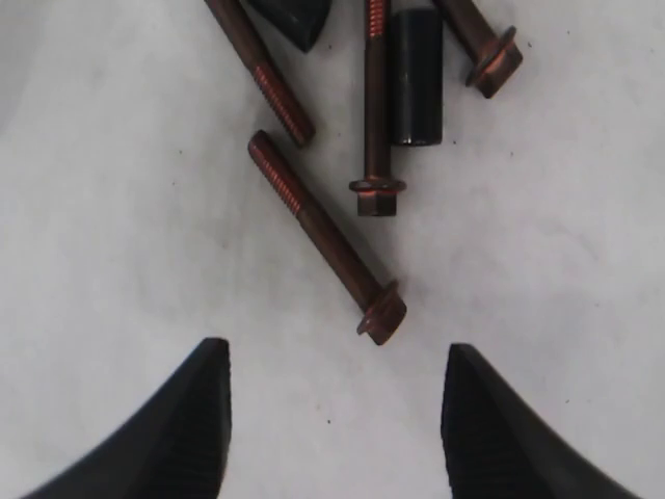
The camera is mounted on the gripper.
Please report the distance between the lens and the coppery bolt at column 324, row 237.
16.7 cm
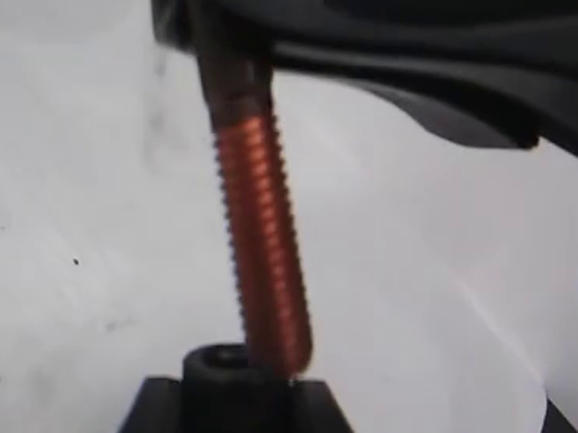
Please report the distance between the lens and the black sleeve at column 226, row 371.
10.2 cm
